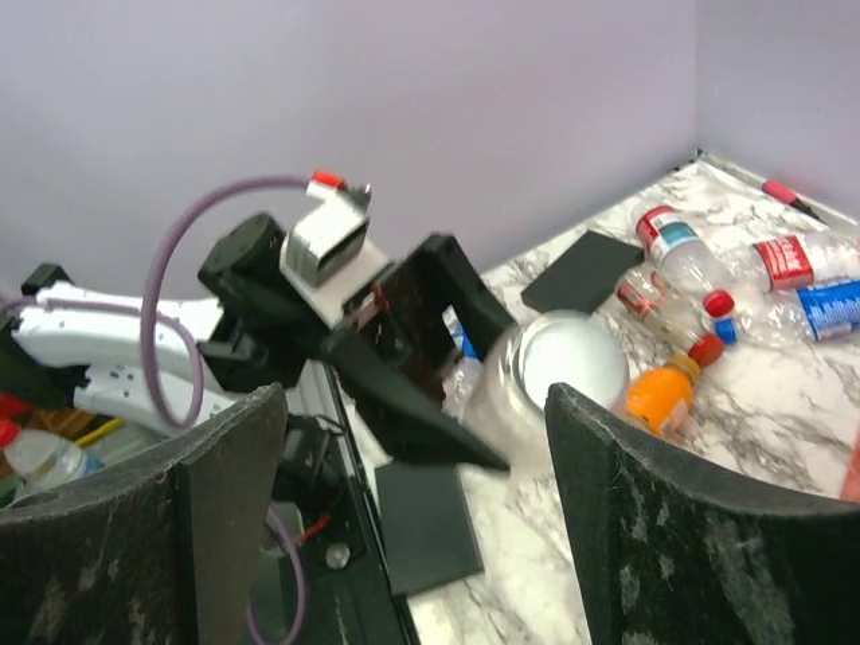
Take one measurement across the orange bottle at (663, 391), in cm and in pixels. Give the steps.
Real span ≈ 6.2 cm
Opposite edges: (637, 379), (691, 405)
Span in the image = sqrt((691 - 637)^2 + (405 - 379)^2) = 60 px
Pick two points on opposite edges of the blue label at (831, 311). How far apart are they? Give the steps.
Real span ≈ 5.4 cm
Opposite edges: (828, 287), (834, 335)
Span in the image = sqrt((834 - 828)^2 + (335 - 287)^2) = 48 px
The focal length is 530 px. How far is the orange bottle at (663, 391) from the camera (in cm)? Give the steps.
Depth = focal length * real span / span in the image = 530 * 6.2 / 60 = 54.8 cm
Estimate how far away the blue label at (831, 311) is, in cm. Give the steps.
Depth = focal length * real span / span in the image = 530 * 5.4 / 48 = 59.6 cm
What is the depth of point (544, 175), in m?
0.85
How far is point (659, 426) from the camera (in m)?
0.54
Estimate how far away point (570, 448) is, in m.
0.12
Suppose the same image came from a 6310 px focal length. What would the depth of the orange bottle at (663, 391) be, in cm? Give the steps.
Depth = focal length * real span / span in the image = 6310 * 6.2 / 60 = 652.0 cm
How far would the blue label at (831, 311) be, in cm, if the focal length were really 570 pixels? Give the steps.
Depth = focal length * real span / span in the image = 570 * 5.4 / 48 = 64.1 cm
